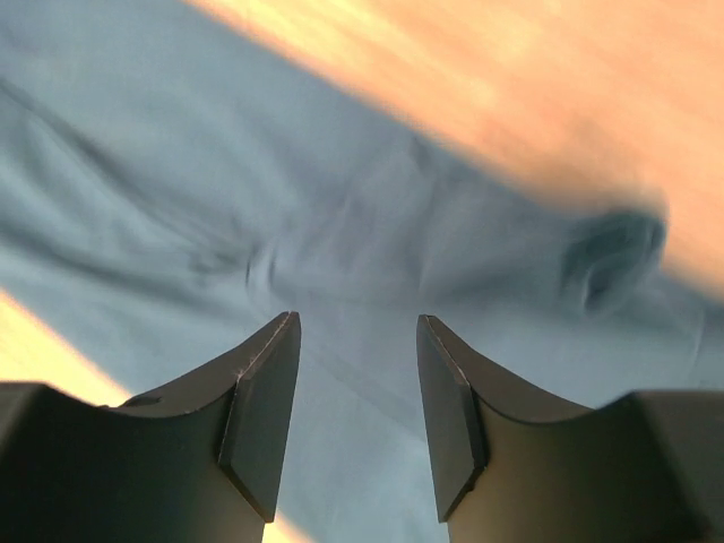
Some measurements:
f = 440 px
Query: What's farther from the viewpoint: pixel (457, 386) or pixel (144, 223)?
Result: pixel (144, 223)
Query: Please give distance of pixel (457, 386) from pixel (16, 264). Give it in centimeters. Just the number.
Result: 32.6
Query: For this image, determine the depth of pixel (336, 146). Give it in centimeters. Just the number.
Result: 23.0
